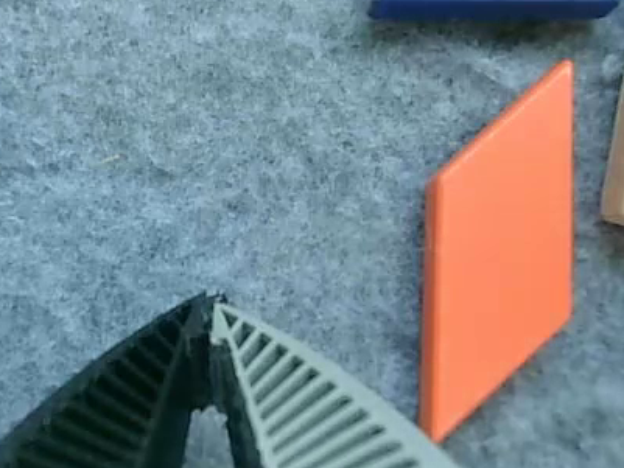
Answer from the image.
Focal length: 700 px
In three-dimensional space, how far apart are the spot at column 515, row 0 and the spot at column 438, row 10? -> 0.014 m
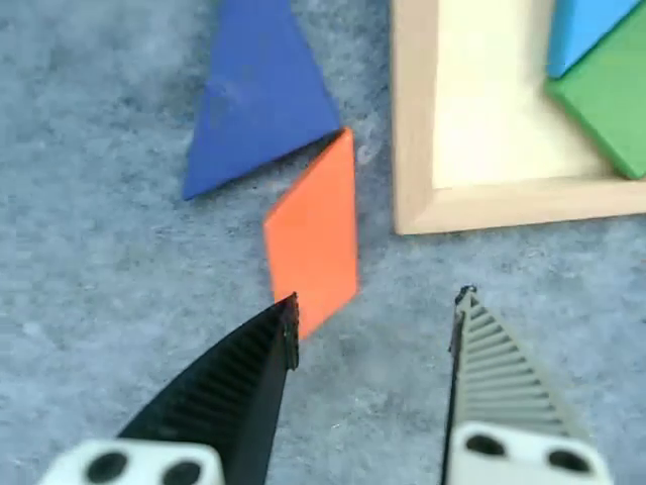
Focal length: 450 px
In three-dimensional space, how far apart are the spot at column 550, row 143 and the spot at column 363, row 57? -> 0.054 m
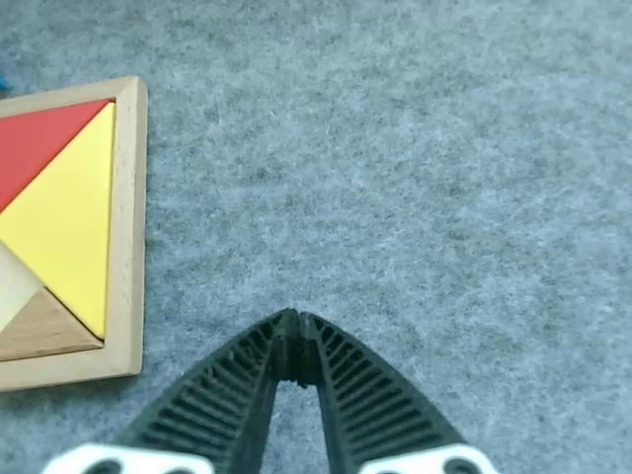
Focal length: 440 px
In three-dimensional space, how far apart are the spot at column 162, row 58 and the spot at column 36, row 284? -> 0.108 m
